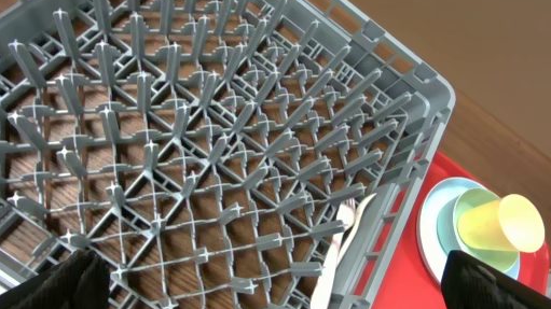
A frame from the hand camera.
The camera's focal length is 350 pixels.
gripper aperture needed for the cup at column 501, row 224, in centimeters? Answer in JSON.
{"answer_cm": 6.9}
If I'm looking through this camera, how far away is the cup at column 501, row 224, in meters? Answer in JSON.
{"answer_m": 0.447}
